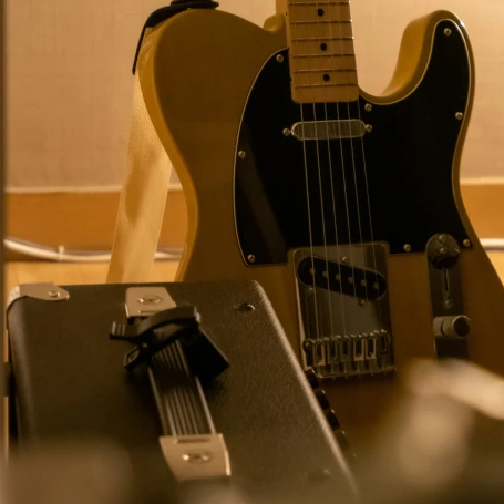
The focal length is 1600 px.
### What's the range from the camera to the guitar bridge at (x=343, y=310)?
129.7 centimetres

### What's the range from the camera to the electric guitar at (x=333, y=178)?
131.4 centimetres

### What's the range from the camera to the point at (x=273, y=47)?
132.1 centimetres

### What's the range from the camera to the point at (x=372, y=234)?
132.4 centimetres

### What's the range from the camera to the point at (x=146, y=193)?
141.5 centimetres

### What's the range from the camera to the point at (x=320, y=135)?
131.5 centimetres

